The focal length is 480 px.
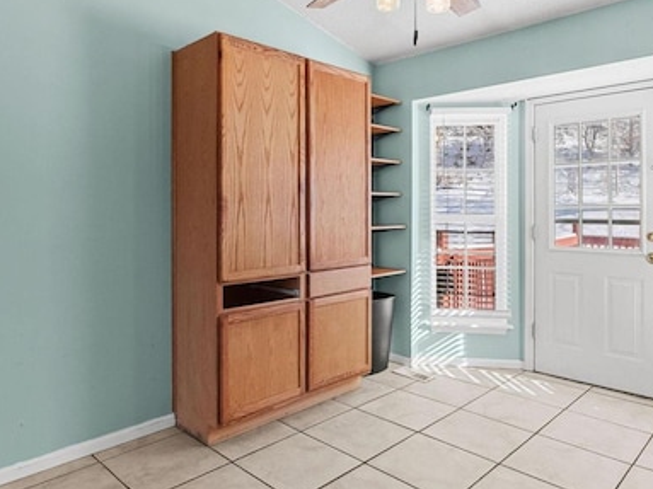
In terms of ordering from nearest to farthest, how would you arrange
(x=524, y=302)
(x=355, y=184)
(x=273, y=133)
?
1. (x=273, y=133)
2. (x=355, y=184)
3. (x=524, y=302)

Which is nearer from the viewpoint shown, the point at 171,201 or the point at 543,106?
the point at 171,201

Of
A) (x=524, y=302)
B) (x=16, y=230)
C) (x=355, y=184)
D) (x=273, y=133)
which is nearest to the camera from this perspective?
(x=16, y=230)

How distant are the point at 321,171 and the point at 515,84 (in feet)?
5.24

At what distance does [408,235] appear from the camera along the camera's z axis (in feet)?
13.3

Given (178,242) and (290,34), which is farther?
(290,34)

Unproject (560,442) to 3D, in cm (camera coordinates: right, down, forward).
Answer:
(129, 108, 278)

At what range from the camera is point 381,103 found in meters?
4.06

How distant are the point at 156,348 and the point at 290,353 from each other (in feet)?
2.61

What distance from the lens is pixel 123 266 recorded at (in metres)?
2.73

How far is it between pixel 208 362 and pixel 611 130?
10.3 feet

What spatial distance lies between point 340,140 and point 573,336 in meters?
2.30

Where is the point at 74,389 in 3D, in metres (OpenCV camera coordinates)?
(-1.32, 0.74, 2.60)

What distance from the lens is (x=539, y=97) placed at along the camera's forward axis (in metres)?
3.72

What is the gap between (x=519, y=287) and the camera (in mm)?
3976

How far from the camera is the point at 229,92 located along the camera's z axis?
2553 mm

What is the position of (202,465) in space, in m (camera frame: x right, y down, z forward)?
(-0.62, 1.10, 2.53)

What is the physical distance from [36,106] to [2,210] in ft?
1.76

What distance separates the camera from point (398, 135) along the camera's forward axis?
4.10 m

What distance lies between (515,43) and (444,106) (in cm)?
80

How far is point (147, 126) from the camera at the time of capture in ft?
9.07

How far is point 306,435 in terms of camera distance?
288cm

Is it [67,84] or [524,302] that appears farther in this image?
[524,302]
